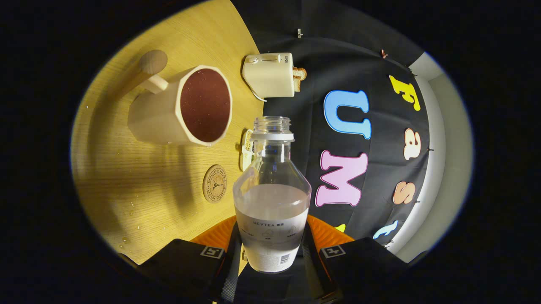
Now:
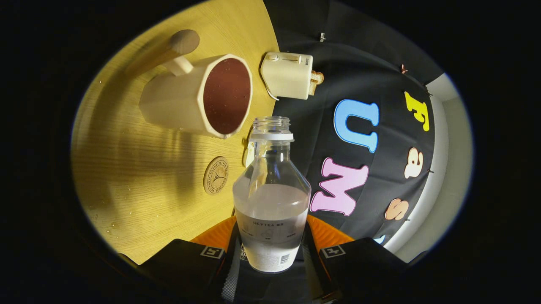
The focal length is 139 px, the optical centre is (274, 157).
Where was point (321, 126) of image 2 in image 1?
[313, 120]
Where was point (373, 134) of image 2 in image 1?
[366, 121]
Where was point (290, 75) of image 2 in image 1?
[272, 75]
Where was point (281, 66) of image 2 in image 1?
[261, 67]
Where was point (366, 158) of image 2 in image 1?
[362, 146]
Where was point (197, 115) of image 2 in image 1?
[178, 127]
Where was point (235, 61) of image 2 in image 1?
[209, 71]
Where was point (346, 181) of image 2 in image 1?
[347, 172]
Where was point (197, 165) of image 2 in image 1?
[194, 176]
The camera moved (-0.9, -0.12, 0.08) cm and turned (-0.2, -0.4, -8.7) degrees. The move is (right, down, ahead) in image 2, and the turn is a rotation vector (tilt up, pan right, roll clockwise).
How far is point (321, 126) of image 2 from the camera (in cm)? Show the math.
In image 1: (313, 120)
Lens distortion: too large to triangulate
Depth ≈ 66.3 cm
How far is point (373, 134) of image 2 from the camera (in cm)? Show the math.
In image 1: (366, 121)
Lens distortion: too large to triangulate
Depth ≈ 62.3 cm
